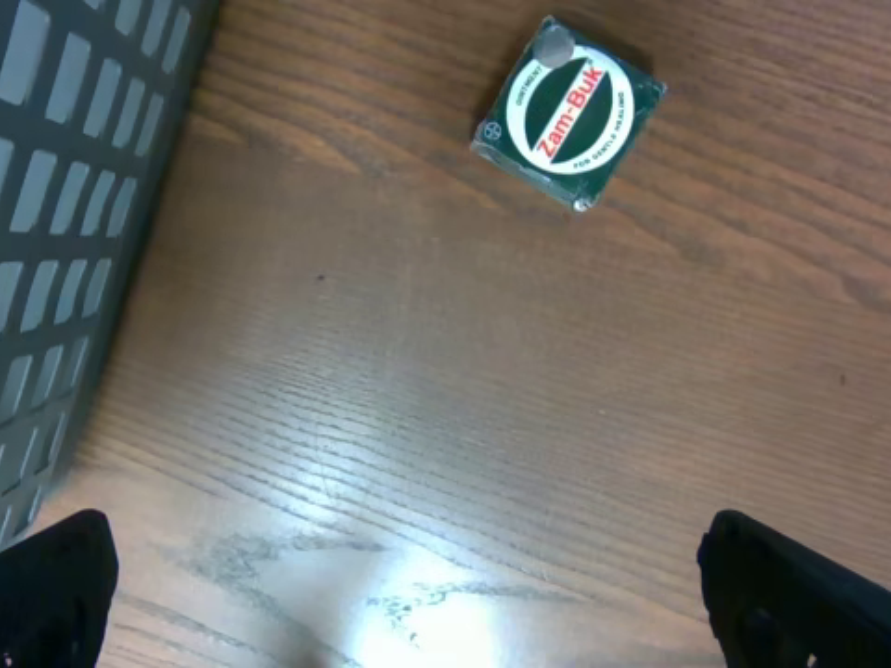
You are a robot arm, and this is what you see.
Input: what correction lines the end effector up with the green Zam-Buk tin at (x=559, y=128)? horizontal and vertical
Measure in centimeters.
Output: right 7.0 cm and up 3.7 cm
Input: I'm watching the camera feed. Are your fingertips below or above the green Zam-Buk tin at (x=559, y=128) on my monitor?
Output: below
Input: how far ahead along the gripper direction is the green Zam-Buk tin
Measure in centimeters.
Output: 20.8 cm
